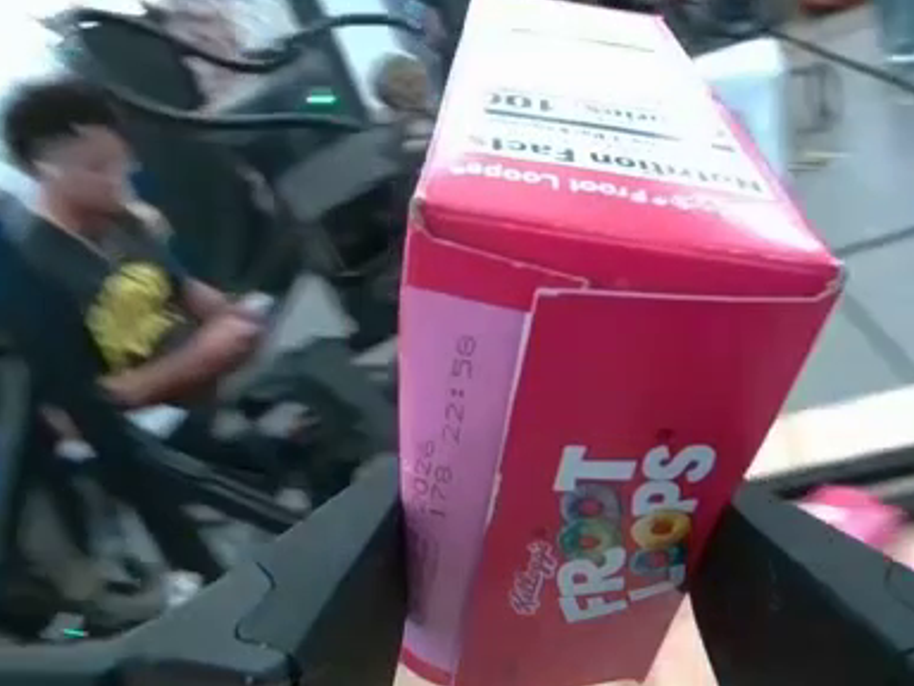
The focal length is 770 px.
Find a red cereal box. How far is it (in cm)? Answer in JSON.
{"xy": [620, 287], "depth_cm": 7.4}
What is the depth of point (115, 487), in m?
0.669
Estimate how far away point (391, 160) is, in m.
0.339
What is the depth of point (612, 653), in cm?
10.5
